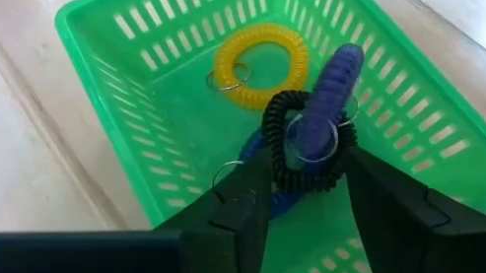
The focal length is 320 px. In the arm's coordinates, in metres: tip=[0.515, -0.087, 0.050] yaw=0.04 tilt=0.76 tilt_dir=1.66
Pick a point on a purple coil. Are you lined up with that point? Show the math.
Purple coil: pixel (327, 102)
Spot straight below the gripper: (313, 187)
Error right in the picture ≈ 0.005 m
Error up in the picture ≈ 0.025 m
Picture right, in the arm's axes = (cos(yaw), sin(yaw)) = (cos(0.04), sin(0.04)) = (0.999, 0.040)
Picture up, in the arm's axes = (-sin(yaw), cos(yaw)) = (-0.040, 0.999)
Move = error right · picture right + error up · picture up = 0.005 · (0.999, 0.040) + 0.025 · (-0.040, 0.999) = (0.004, 0.025) m
New position = tip + move = (0.515, -0.087) + (0.004, 0.025) = (0.519, -0.062) m
Distance to move = √(0.004² + 0.025²) = 0.025 m
Lined up (within 0.02 m)? 0.025 ≥ 0.02, so no
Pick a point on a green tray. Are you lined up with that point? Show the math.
Green tray: pixel (143, 30)
Spot straight below the gripper: (313, 187)
Error right in the picture ≈ -0.079 m
Error up in the picture ≈ 0.070 m
Picture right, in the arm's axes = (cos(yaw), sin(yaw)) = (cos(0.04), sin(0.04)) = (0.999, 0.040)
Picture up, in the arm's axes = (-sin(yaw), cos(yaw)) = (-0.040, 0.999)
Move = error right · picture right + error up · picture up = -0.079 · (0.999, 0.040) + 0.070 · (-0.040, 0.999) = (-0.082, 0.067) m
New position = tip + move = (0.515, -0.087) + (-0.082, 0.067) = (0.433, -0.020) m
Distance to move = √((-0.082)² + 0.067²) = 0.106 m
Lined up (within 0.02 m)? 0.106 ≥ 0.02, so no
